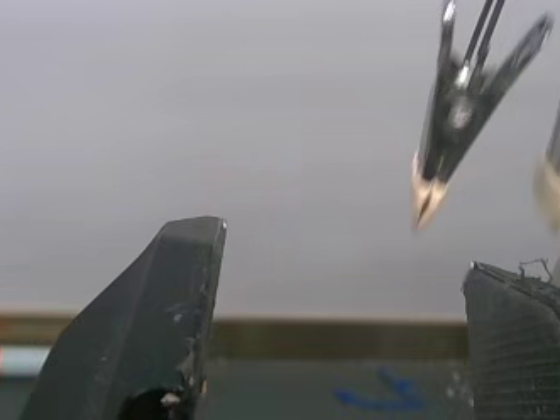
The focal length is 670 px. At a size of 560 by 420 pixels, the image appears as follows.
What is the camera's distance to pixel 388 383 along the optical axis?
0.858 metres

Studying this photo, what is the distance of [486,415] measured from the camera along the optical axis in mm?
90

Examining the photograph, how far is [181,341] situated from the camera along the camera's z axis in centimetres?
6.8

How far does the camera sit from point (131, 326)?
71 mm

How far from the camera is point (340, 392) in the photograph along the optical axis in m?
0.850

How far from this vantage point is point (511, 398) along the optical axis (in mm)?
83

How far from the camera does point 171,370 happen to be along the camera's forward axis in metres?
0.066

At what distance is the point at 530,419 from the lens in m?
0.078
